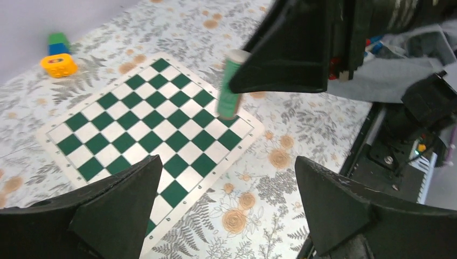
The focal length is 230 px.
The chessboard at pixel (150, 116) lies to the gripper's left.
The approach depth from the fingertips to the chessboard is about 0.257 m.
